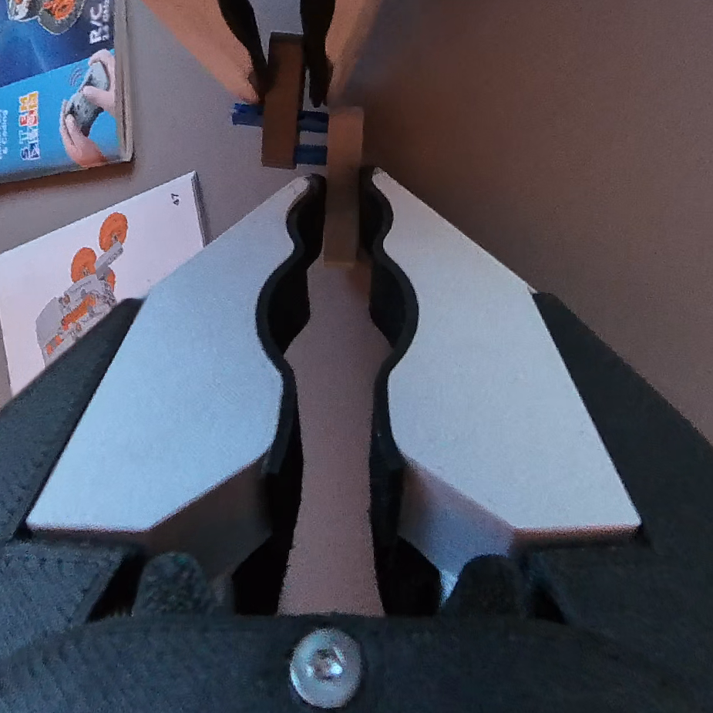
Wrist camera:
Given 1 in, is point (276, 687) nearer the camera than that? no
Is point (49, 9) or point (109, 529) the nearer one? point (109, 529)
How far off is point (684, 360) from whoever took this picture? 4.7 in
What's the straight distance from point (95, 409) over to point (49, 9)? 7.7 in
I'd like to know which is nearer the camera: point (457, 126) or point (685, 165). point (685, 165)
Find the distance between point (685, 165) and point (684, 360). 1.4 in
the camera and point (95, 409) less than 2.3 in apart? no
